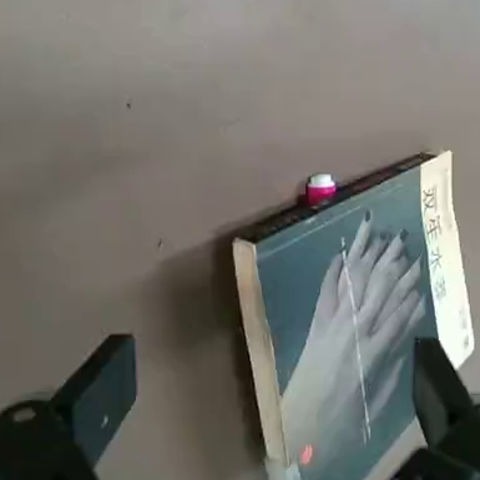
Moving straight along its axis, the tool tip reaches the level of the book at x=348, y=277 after 10.4 cm.
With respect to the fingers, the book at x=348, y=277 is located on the right.
